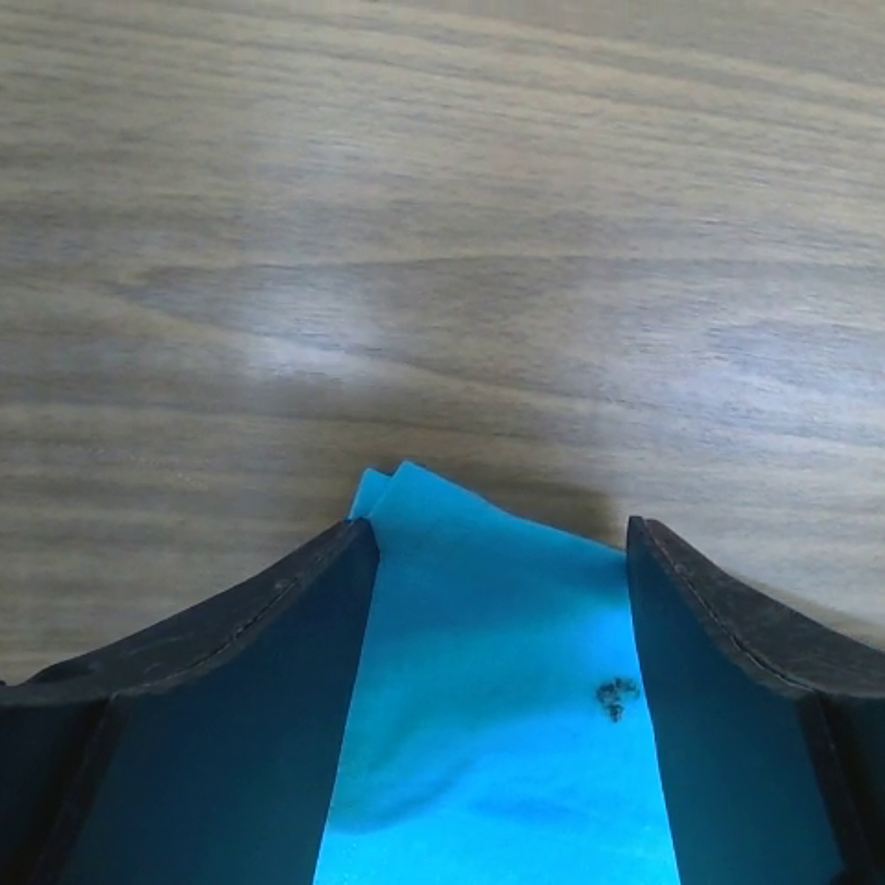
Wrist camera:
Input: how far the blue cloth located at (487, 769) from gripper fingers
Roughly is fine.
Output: About 58 mm
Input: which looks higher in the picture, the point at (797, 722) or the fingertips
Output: The fingertips
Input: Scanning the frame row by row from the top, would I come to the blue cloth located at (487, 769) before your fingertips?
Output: No
